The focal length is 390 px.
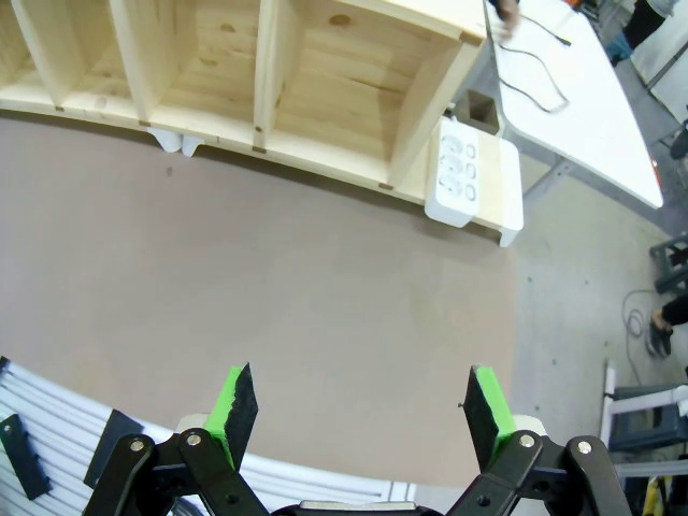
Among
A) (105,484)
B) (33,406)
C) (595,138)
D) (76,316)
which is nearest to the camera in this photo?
(105,484)

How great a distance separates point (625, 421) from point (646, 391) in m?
0.201

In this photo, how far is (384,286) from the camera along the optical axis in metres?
0.563

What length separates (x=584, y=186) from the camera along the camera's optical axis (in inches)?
84.46

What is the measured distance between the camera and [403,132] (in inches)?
20.29

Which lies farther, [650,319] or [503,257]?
[650,319]

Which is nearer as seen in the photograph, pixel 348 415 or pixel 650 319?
pixel 348 415

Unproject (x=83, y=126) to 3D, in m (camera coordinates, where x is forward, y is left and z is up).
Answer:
(0.554, 0.466, 0.250)

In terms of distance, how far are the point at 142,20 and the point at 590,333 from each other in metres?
2.148

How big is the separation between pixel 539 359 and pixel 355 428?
4.724 ft

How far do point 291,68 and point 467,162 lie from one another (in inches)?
11.83

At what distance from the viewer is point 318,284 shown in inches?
21.41

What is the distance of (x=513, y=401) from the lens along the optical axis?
1.500m

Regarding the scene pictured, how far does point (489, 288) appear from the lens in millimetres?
602

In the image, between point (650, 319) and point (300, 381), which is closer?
point (300, 381)

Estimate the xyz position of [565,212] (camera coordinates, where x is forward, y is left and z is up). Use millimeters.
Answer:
(2005, -1286, 316)

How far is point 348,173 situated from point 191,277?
26.3 cm

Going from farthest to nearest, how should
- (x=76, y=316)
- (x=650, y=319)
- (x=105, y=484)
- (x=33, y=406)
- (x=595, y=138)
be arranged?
1. (x=650, y=319)
2. (x=595, y=138)
3. (x=33, y=406)
4. (x=76, y=316)
5. (x=105, y=484)

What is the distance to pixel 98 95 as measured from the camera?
50.5cm

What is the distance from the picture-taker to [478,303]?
587 mm

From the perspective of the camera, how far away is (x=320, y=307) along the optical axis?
0.531 meters

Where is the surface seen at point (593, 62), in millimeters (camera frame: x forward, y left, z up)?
(1088, -918, 750)

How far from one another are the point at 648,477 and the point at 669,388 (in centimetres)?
42.4
